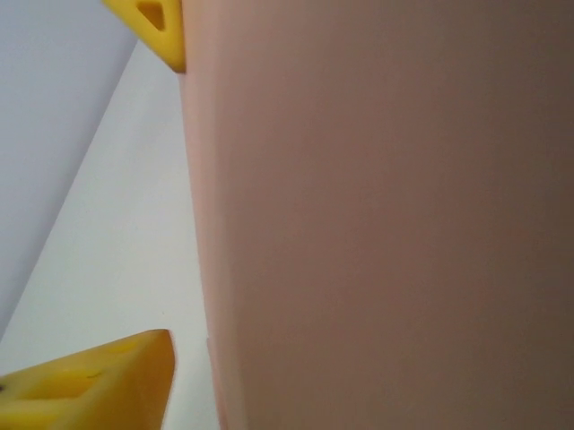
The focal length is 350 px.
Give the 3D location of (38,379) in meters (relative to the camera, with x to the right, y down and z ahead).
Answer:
(-0.048, 0.032, 0.068)

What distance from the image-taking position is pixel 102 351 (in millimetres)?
79

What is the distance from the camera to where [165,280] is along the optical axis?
1.051ft

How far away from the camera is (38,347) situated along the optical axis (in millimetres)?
407

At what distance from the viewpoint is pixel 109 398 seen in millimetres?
64

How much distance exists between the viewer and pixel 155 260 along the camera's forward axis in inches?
13.36

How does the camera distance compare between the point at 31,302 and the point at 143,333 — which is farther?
the point at 31,302

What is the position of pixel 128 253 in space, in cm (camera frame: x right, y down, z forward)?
(-16.4, 4.1, 36.8)

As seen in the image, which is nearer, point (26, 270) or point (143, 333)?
point (143, 333)

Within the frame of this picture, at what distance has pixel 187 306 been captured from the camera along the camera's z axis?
0.293 meters

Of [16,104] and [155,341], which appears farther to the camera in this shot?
[16,104]

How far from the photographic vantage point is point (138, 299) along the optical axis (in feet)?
1.093

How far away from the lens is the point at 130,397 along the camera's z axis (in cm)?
7.2

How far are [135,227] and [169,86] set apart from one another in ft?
0.621

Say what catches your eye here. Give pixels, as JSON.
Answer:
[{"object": "box wall", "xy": [386, 224]}]

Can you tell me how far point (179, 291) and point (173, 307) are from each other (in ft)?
0.048

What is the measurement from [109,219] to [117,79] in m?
0.276

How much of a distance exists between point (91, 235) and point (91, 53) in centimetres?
29.2
